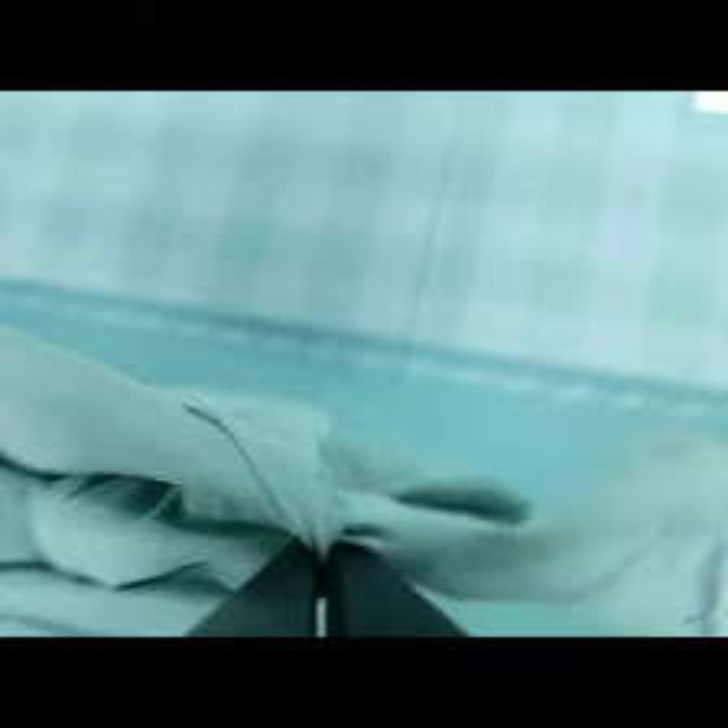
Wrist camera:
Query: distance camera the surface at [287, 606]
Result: 5.6 inches or so.
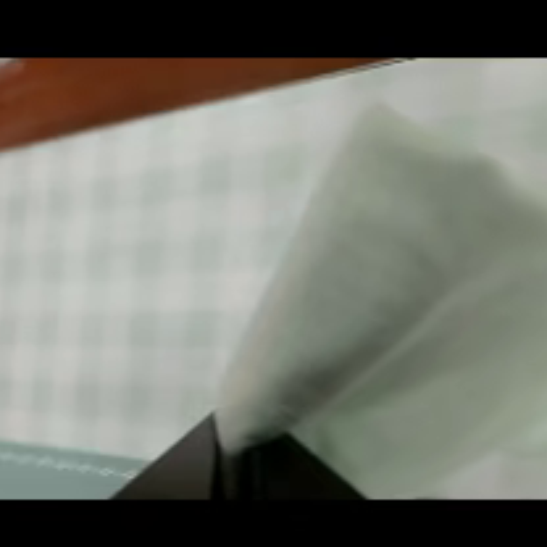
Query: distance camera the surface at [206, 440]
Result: 6.5 inches or so.
